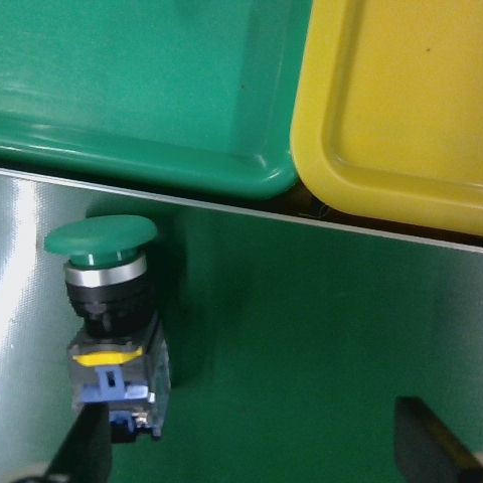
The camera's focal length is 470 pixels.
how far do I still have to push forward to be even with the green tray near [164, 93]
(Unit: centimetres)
9.6 cm

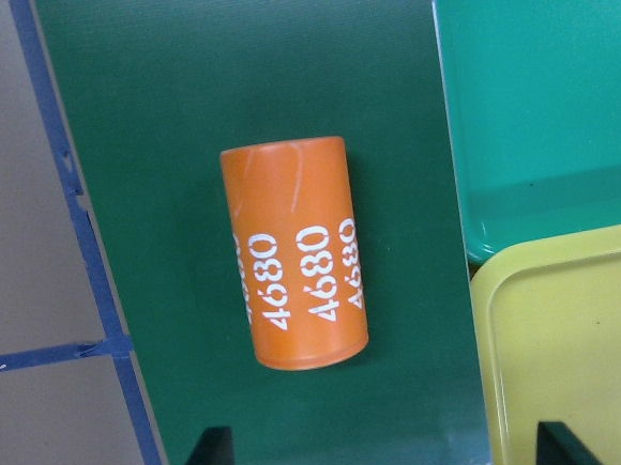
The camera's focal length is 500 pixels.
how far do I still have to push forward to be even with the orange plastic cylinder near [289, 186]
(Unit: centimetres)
1.3 cm

